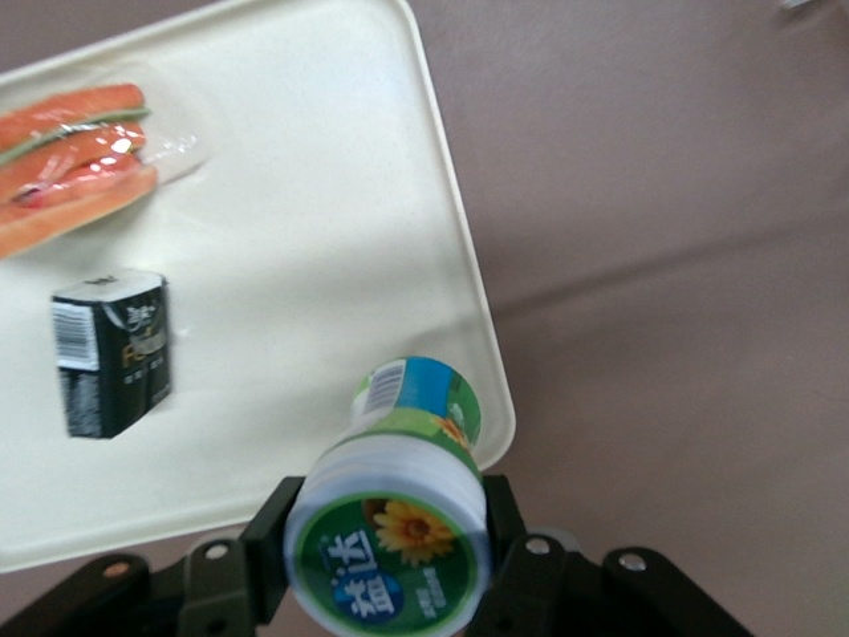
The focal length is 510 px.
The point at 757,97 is 0 millimeters above the table.
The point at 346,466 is 160 millimeters above the table.
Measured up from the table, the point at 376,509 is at 167 millimeters.
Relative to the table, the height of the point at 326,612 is 169 millimeters.
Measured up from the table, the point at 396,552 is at 168 millimeters.
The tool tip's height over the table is 139 millimeters.
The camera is 270 millimeters above the table.
